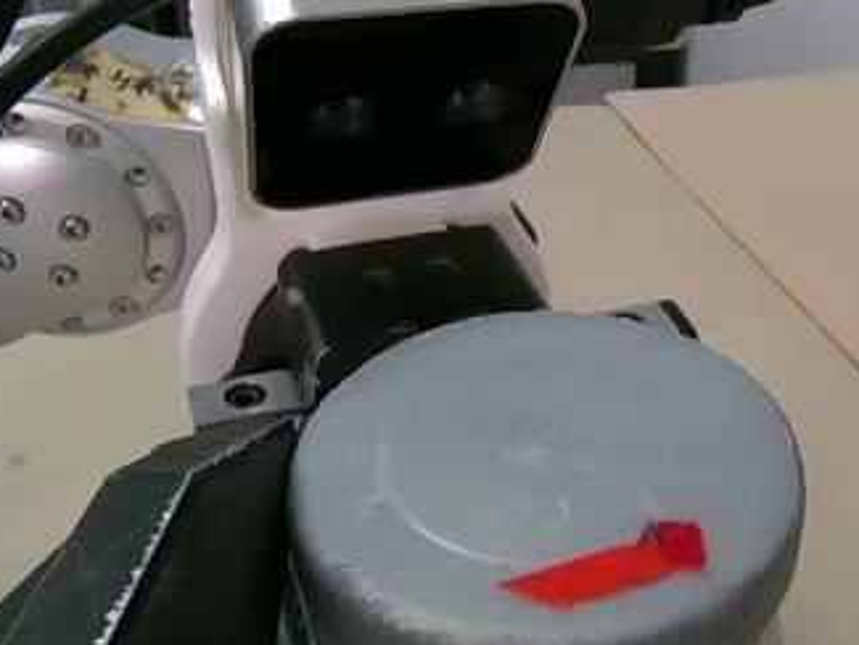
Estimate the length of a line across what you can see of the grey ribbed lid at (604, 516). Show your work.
Actual size ≈ 4.3 cm
Edges: (294, 516), (802, 516)
Apparent size = 802 - 294 = 508 px
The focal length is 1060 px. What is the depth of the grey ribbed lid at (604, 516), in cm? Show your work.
Depth = focal length * actual size / apparent size = 1060 * 4.3 / 508 = 9.0 cm
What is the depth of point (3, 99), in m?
0.152
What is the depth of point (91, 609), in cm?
6.3
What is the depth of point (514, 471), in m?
0.092
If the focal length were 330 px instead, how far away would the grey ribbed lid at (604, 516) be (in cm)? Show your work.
Depth = focal length * actual size / apparent size = 330 * 4.3 / 508 = 2.8 cm
